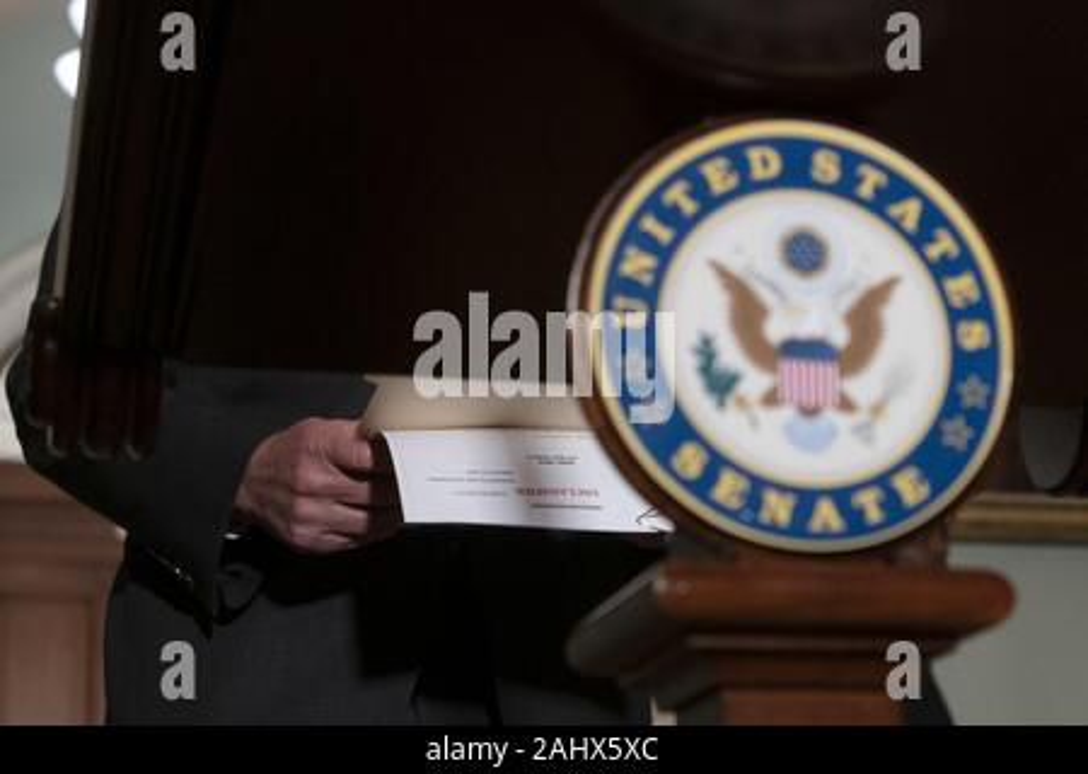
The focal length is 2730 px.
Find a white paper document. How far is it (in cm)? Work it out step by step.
Pixel: (516, 482)
Endpoints: (395, 465), (670, 526)
Size in the image = √((670 − 395)² + (526 − 465)²) = 282 px
Actual size ≈ 18.9 cm
Distance from the camera = focal length × actual size / size in the image = 2730 × 18.9 / 282 = 183.0 cm
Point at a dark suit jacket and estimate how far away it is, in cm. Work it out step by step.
Pixel: (322, 608)
Endpoints: (27, 458), (641, 705)
Size in the image = √((641 − 27)² + (705 − 458)²) = 662 px
Actual size ≈ 50.8 cm
Distance from the camera = focal length × actual size / size in the image = 2730 × 50.8 / 662 = 209.5 cm
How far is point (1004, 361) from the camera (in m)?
1.314
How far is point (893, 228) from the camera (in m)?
1.319
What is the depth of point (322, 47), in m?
1.448
